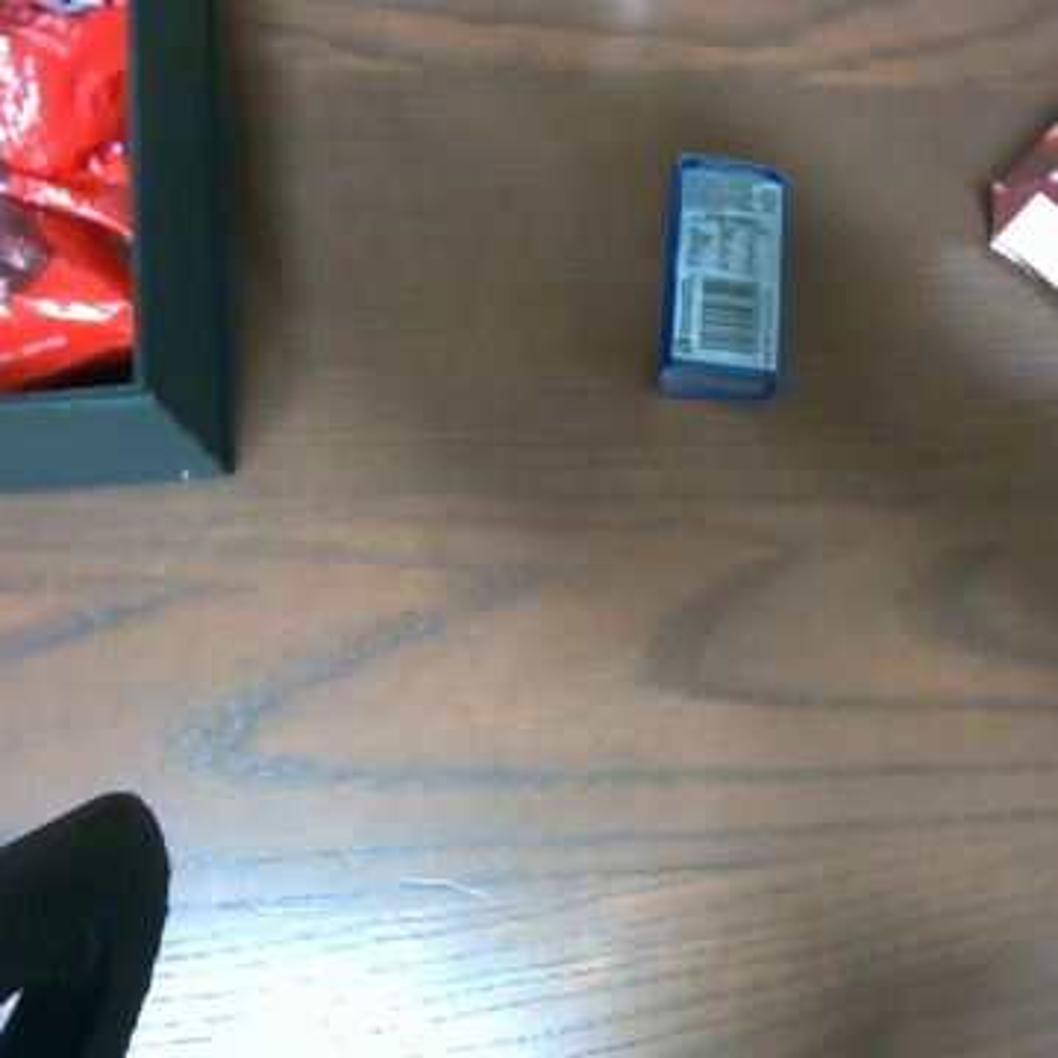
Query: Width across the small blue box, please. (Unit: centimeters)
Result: Approx. 3.8 centimetres.
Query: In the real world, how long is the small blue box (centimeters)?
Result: Approx. 8.1 centimetres.
